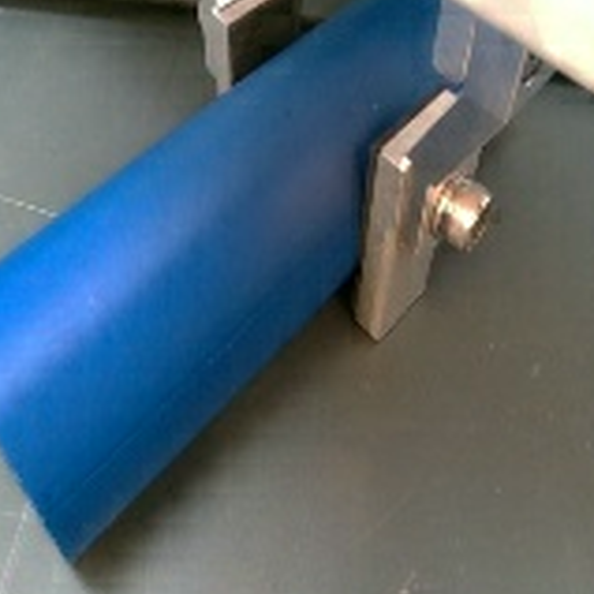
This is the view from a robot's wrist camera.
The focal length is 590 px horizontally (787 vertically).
What's the range from the camera to the surface at (173,13) (centimetres)?
20.5 centimeters.
Find the distance between the surface at (1,285) and the table at (487,577). [centimetres]
9.8 centimeters.
Please compute the straight-line distance between the surface at (173,13) and the surface at (285,304). [centimetres]
11.4 centimeters.
Given 6.2 centimeters, is the surface at (569,356) nearer the camera than that? Return a boolean.
False
